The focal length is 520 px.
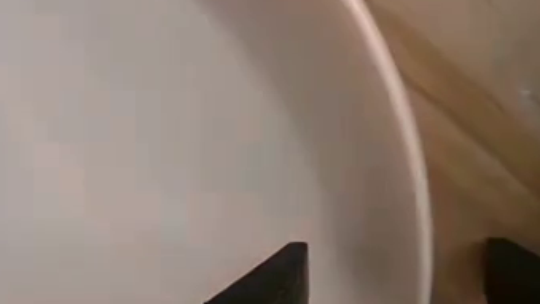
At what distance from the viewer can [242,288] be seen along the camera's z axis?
8.2cm

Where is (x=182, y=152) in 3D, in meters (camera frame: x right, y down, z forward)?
(-0.020, 0.000, 0.124)

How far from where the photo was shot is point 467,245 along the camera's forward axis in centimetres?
10.5

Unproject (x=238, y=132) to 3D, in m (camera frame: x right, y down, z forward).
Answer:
(-0.007, -0.004, 0.117)

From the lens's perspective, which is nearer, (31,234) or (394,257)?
(394,257)

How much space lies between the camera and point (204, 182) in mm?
124

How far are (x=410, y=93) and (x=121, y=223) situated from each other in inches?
3.17

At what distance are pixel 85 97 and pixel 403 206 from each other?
0.264 feet

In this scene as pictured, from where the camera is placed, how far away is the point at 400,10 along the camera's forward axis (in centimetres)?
10.0

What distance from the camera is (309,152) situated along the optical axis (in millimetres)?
109

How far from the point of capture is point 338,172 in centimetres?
10.6

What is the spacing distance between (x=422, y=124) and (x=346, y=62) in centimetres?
2.1

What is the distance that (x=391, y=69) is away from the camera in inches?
3.79

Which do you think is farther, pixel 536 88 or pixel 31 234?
pixel 31 234

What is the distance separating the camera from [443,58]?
0.10m

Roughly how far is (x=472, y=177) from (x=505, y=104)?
0.053 ft

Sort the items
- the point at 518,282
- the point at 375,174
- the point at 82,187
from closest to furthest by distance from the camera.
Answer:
the point at 518,282 → the point at 375,174 → the point at 82,187

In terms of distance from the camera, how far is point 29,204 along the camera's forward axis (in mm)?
148

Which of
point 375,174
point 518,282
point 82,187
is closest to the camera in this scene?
point 518,282

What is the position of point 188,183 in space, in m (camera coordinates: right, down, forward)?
(-0.019, 0.008, 0.126)

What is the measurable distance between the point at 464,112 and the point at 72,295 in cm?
11.5

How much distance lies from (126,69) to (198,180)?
3.0cm

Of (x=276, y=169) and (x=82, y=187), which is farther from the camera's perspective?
(x=82, y=187)
